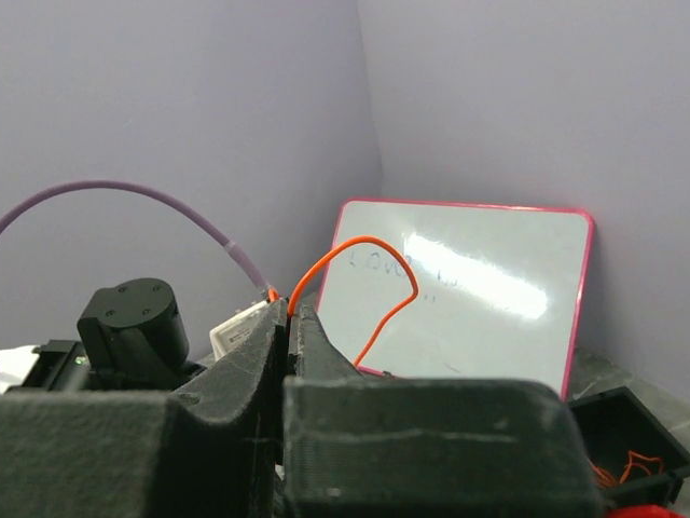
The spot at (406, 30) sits 79 centimeters from the camera.
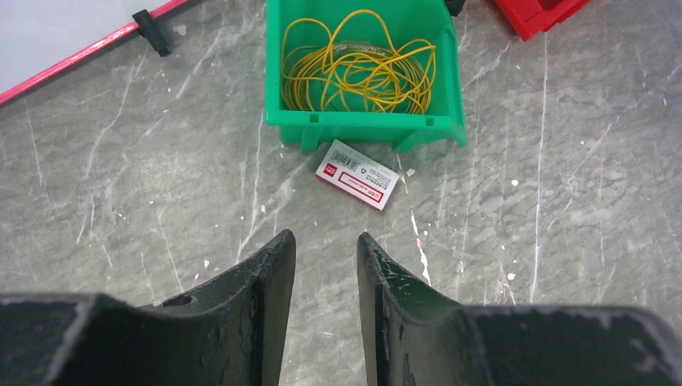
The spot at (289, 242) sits 13 centimeters from the camera.
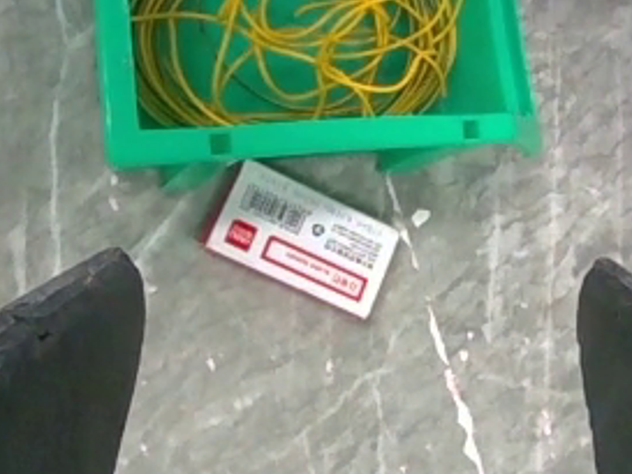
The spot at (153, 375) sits 38 centimeters from the camera.
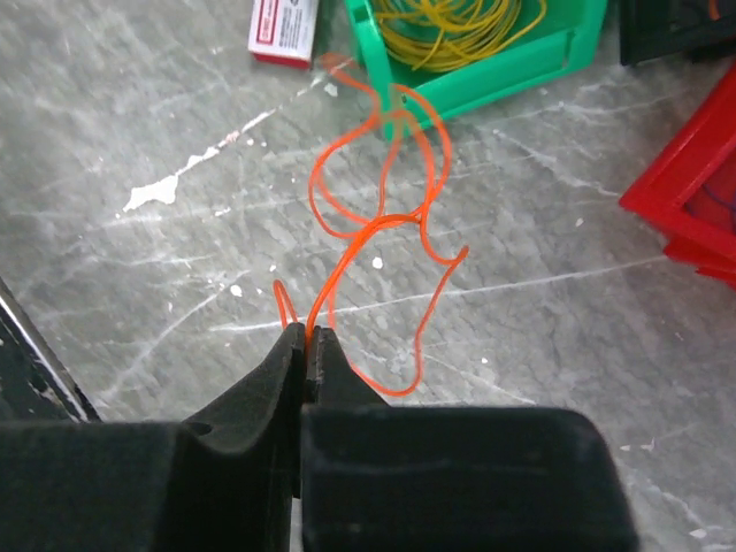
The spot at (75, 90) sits 30 centimeters from the camera.
